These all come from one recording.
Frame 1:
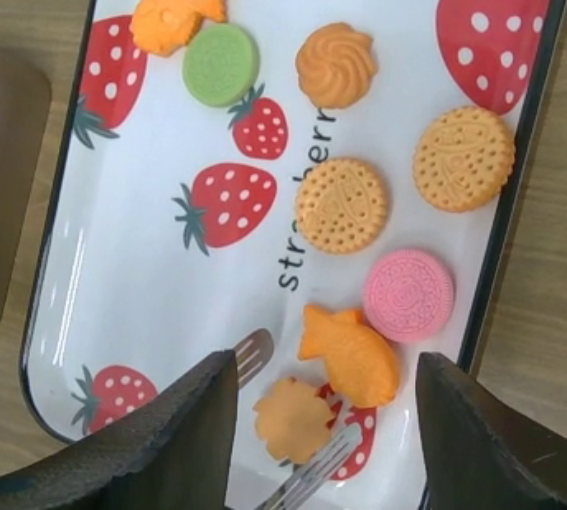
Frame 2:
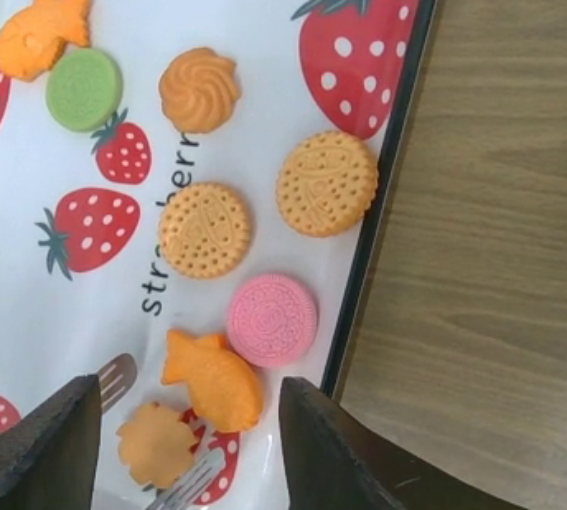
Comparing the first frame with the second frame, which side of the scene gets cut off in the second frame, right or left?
Left
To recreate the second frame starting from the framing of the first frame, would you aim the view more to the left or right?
Right
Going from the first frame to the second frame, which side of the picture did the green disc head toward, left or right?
Left
